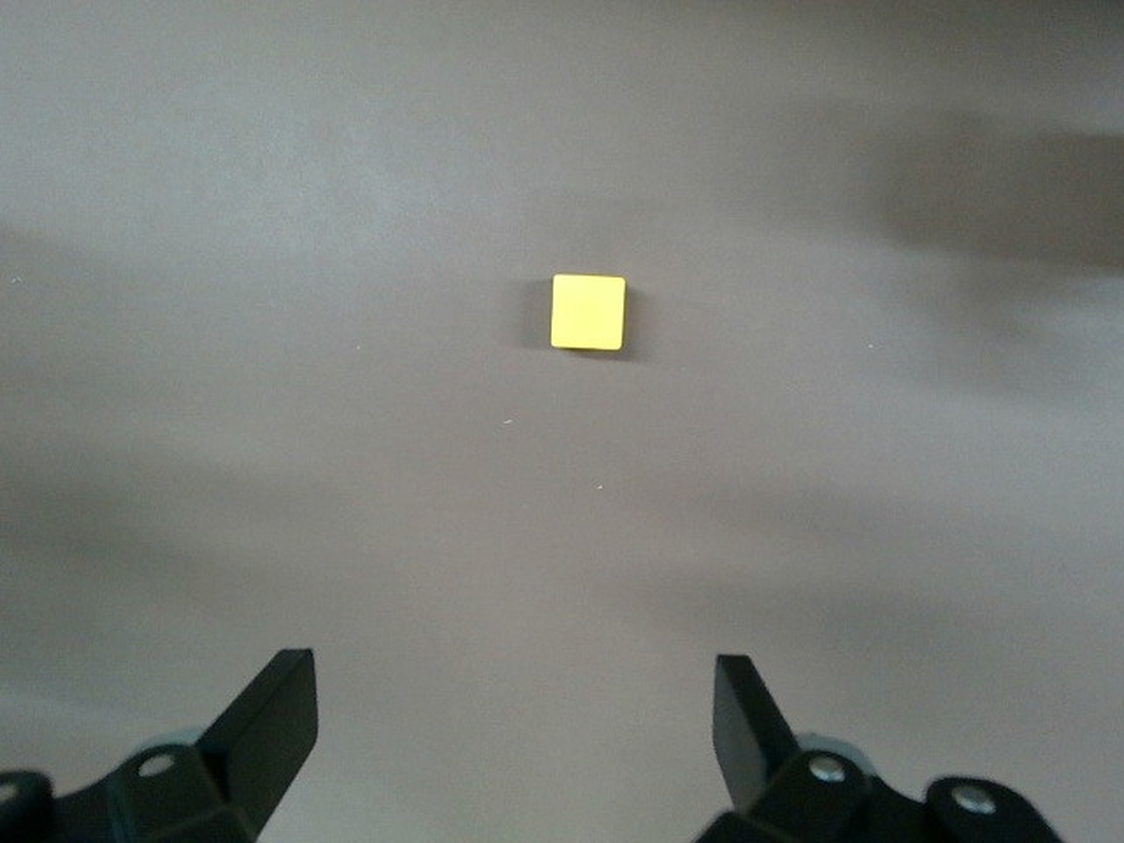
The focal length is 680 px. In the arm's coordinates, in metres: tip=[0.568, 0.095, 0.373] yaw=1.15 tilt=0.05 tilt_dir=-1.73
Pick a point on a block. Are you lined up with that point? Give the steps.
Block: pixel (587, 313)
Spot straight below the gripper: (573, 438)
Error right in the picture ≈ 0.013 m
Error up in the picture ≈ 0.096 m
Picture right, in the arm's axes = (cos(yaw), sin(yaw)) = (cos(1.15), sin(1.15)) = (0.408, 0.913)
Picture up, in the arm's axes = (-sin(yaw), cos(yaw)) = (-0.913, 0.408)
Move = error right * picture right + error up * picture up = 0.013 * (0.408, 0.913) + 0.096 * (-0.913, 0.408) = (-0.082, 0.051) m
Goal = tip + move = (0.568, 0.095) + (-0.082, 0.051) = (0.486, 0.146) m
Length of the move = sqrt((-0.082)^2 + 0.051^2) = 0.097 m
Lined up (within 0.02 m)? 0.097 >= 0.02, so no
